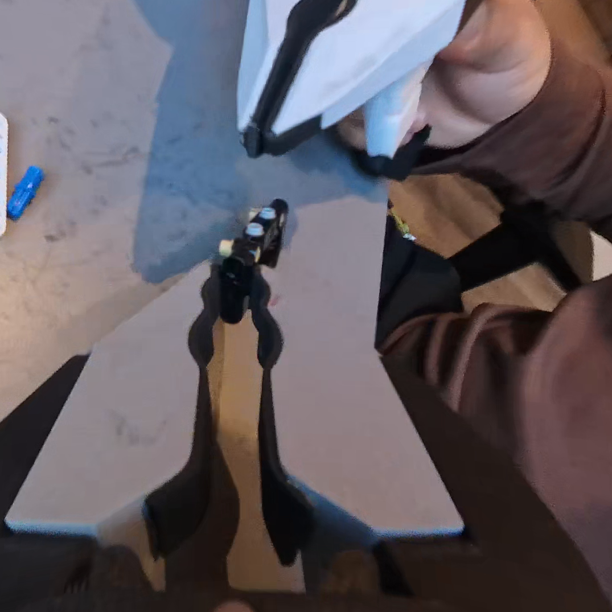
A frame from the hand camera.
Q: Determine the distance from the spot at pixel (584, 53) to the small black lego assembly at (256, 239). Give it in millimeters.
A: about 6047 mm
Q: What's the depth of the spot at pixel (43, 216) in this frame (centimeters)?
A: about 12.6 cm
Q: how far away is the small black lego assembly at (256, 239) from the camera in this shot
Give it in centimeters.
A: about 14.3 cm
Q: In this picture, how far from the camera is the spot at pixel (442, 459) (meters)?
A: about 0.077 m
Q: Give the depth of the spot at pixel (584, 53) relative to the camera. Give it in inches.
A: about 196.4 in
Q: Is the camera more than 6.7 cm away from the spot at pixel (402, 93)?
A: yes
